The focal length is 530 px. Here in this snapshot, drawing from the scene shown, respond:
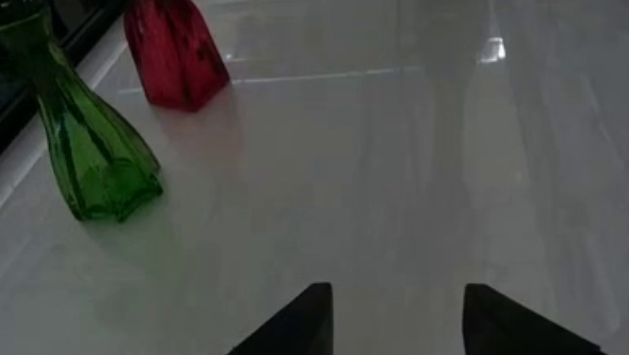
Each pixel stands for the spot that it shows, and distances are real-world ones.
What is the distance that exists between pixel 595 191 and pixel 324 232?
159mm

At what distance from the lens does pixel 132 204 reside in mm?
340

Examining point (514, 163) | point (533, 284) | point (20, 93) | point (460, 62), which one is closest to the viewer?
point (533, 284)

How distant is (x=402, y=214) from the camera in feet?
1.007

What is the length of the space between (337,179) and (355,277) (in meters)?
0.082

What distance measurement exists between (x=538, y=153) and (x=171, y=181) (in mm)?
244

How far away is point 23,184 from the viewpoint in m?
0.399

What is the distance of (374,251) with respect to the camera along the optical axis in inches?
11.38

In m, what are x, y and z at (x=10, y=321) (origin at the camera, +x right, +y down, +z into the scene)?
(-0.169, 0.081, 0.300)

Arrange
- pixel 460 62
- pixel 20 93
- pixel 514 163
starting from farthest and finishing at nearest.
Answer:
pixel 20 93
pixel 460 62
pixel 514 163

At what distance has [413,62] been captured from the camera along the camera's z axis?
43.1 cm

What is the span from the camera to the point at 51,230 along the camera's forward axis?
354mm

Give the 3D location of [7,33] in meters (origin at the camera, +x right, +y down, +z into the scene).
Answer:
(-0.142, -0.066, 0.261)

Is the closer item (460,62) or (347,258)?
(347,258)

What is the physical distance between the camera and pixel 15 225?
1.200 feet

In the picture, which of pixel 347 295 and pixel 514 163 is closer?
pixel 347 295

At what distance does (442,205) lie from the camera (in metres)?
0.306

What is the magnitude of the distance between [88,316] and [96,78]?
0.281 m

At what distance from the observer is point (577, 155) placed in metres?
0.316

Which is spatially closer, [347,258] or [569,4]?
[347,258]

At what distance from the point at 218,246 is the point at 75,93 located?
0.112 metres

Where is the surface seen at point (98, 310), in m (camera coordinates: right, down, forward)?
(-0.119, 0.074, 0.295)

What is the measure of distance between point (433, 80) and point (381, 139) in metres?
0.079
